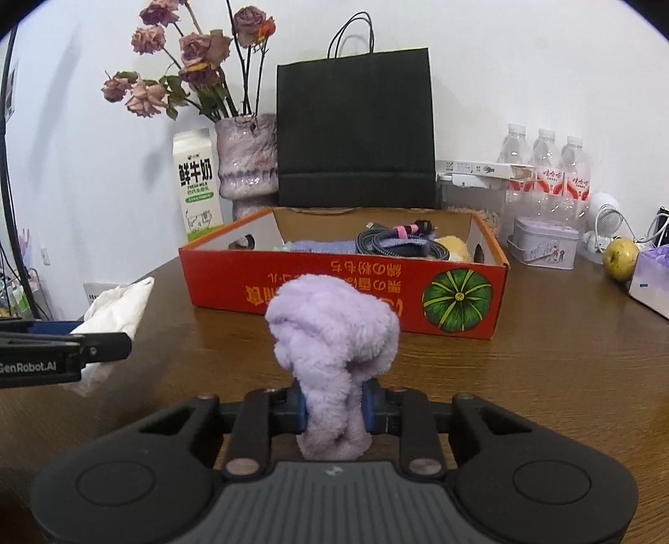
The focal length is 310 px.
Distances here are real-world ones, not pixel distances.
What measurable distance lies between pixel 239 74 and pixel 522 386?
2.308 ft

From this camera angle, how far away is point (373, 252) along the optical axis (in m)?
0.27

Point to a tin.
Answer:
(543, 247)

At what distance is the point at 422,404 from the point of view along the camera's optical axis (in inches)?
3.39

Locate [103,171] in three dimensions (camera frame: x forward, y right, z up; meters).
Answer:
(0.685, -0.710, 0.395)

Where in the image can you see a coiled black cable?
[393, 242]

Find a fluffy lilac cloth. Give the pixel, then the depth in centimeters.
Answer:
(332,330), 10.0 centimeters

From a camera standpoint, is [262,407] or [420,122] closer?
[262,407]

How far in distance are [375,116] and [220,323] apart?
355 mm

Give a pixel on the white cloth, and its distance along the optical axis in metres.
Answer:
[114,314], 0.184 metres

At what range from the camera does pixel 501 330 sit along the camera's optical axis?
26.2 cm

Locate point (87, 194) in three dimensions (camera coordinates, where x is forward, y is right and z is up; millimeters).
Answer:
(739, -825, 353)

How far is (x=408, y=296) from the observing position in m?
0.25

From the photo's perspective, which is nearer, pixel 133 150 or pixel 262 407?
pixel 262 407

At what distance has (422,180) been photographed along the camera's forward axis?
1.365 ft

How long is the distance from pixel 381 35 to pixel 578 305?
55.1cm

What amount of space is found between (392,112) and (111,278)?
1.00 meters

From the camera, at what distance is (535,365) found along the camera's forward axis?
0.696 feet

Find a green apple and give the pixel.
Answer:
(620, 257)

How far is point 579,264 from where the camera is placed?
0.41 m

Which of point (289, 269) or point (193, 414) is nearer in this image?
point (193, 414)

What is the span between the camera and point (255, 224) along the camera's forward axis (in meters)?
0.45
